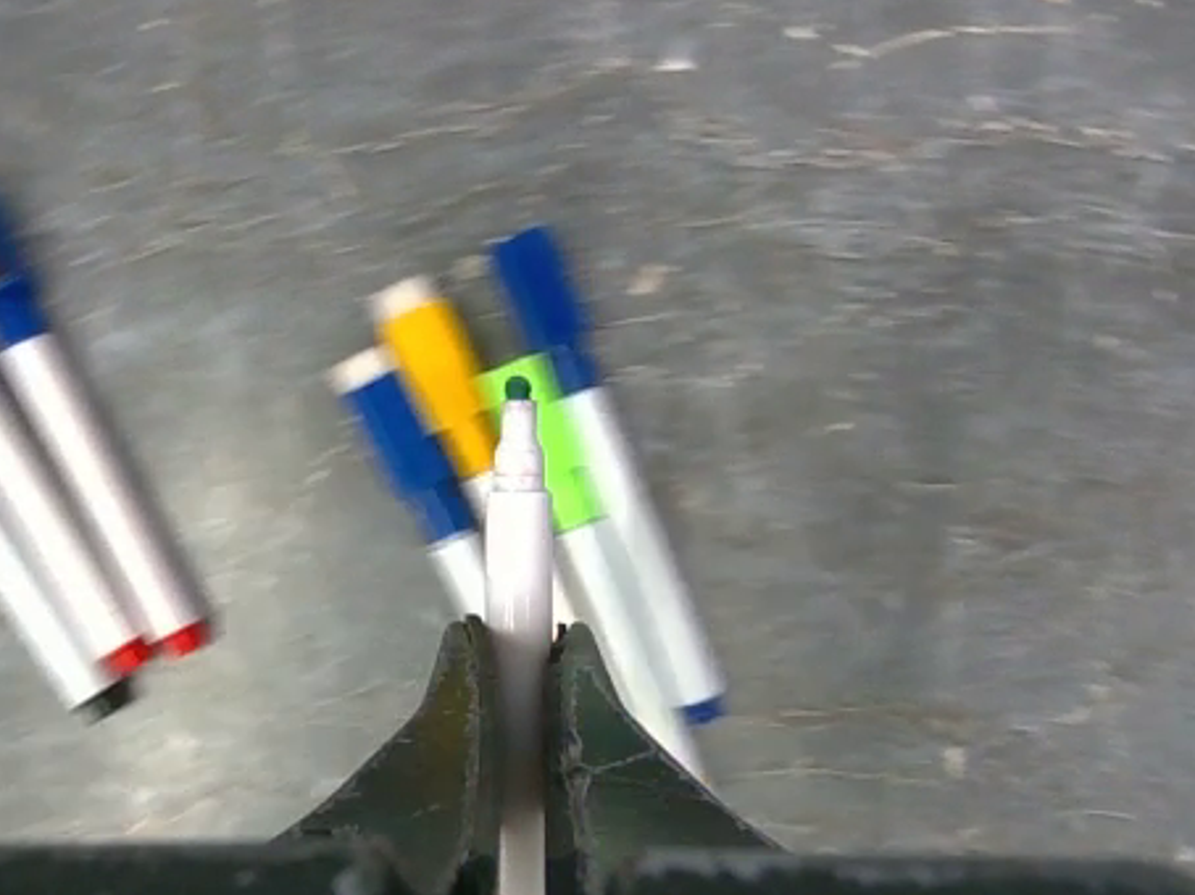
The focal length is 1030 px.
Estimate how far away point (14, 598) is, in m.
0.207
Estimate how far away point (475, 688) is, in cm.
11.6
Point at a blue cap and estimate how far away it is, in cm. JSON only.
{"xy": [533, 275], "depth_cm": 20.1}
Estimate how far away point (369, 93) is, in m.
0.212
